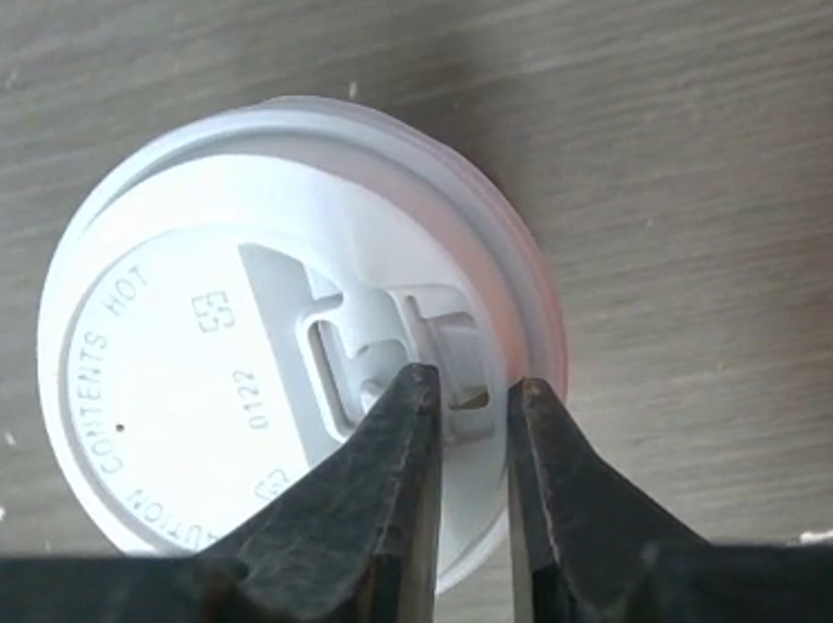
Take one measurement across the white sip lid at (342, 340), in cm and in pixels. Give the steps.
Physical size ≈ 8.5 cm
Edge pixels: (43, 304), (567, 367)
Size in the image = sqrt((567 - 43)^2 + (367 - 304)^2) = 528 px
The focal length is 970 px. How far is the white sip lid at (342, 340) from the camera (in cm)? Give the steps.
Depth = focal length * physical size / size in the image = 970 * 8.5 / 528 = 15.6 cm
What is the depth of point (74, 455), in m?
0.161
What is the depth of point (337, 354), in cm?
15.5
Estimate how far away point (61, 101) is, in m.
0.254
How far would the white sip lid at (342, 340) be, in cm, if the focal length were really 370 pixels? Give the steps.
Depth = focal length * physical size / size in the image = 370 * 8.5 / 528 = 6.0 cm
